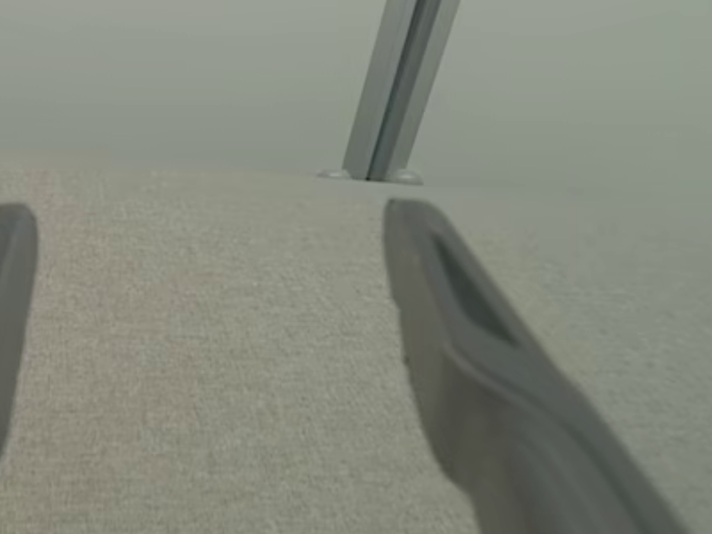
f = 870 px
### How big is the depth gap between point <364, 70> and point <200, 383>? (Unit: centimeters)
About 47.4 cm

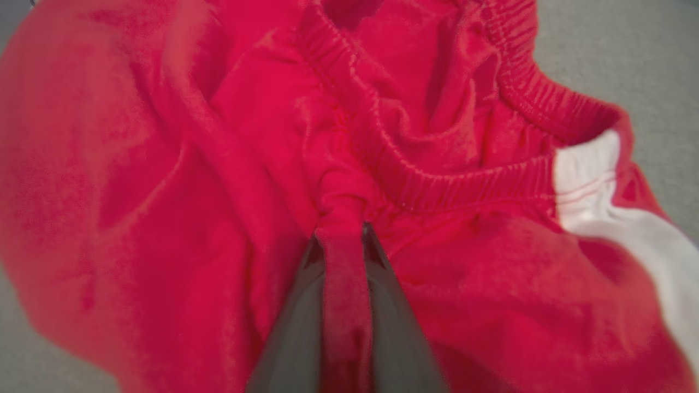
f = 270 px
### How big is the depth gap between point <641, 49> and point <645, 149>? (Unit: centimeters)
About 2.4 cm

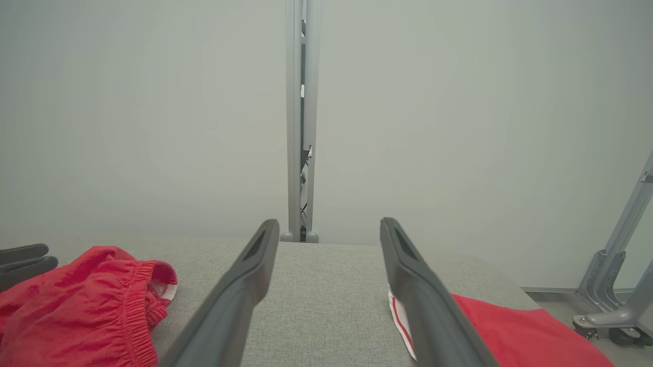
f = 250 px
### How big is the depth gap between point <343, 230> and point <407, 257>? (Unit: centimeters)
About 67.8 cm

